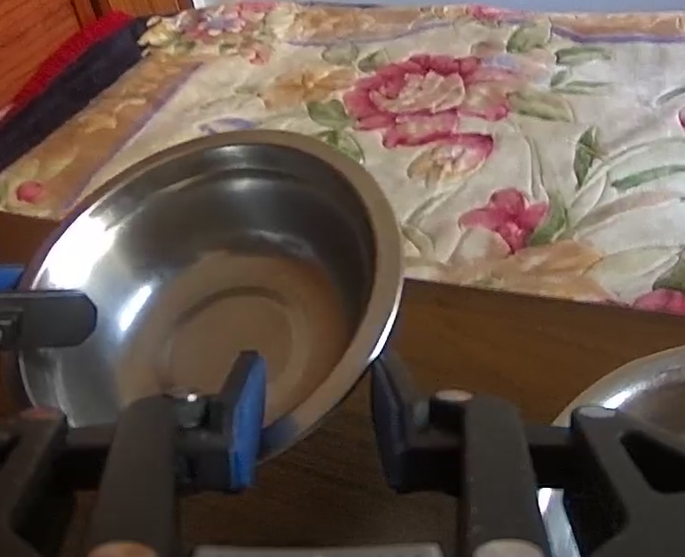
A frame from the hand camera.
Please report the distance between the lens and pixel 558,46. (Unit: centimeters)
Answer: Depth: 100.2 cm.
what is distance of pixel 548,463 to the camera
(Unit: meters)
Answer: Depth: 0.095 m.
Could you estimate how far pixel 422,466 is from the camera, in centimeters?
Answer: 10.3 cm or so.
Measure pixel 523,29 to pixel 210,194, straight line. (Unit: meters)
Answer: They're about 1.020 m apart.
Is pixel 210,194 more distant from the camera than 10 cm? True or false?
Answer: true
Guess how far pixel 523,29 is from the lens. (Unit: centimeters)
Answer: It's roughly 106.4 cm from the lens.
